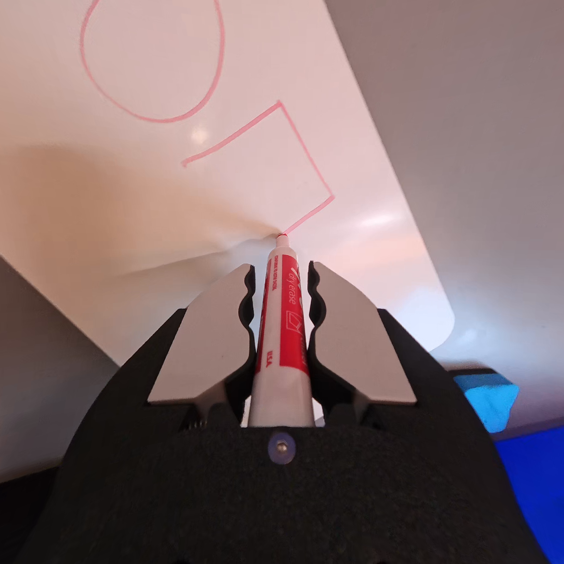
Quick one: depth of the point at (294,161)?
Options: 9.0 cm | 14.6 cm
14.6 cm
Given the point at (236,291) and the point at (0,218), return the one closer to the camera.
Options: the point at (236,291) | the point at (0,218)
the point at (236,291)
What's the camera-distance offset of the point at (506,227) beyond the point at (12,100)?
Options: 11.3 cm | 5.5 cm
5.5 cm
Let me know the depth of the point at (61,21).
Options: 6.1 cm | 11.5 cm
11.5 cm
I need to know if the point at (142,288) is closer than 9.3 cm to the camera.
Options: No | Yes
No
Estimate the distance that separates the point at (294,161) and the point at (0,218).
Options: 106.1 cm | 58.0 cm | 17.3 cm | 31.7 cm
17.3 cm
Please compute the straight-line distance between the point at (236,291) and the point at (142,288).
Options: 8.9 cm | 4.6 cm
8.9 cm
